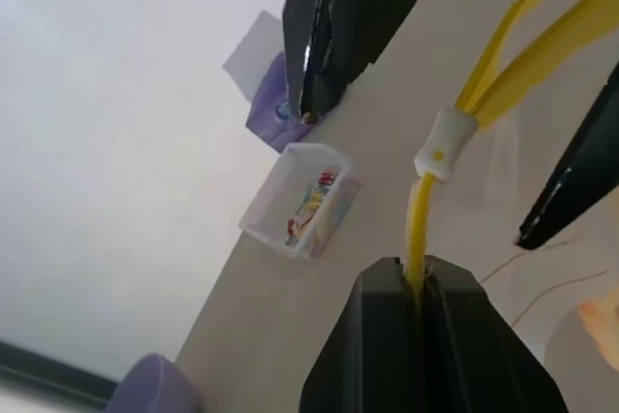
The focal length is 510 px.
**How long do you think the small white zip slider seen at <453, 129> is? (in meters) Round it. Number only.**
0.01

